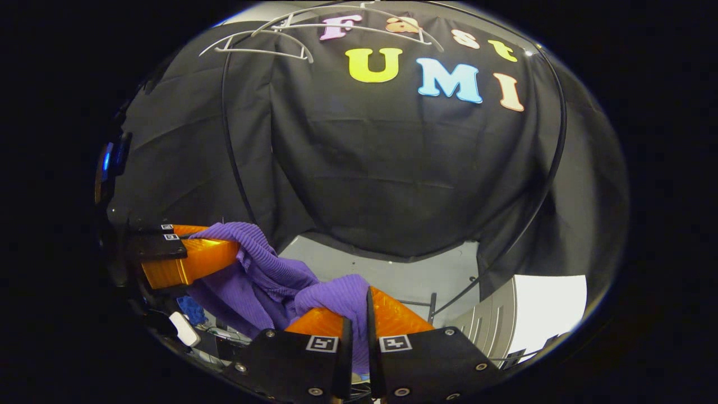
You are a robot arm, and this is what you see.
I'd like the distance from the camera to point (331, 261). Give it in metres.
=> 1.08 metres
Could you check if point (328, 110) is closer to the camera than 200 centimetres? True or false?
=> True
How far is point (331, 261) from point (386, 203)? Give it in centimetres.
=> 54 centimetres
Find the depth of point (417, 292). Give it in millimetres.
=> 897 millimetres
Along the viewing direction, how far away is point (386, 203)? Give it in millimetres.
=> 1021 millimetres
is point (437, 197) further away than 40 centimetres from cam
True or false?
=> True
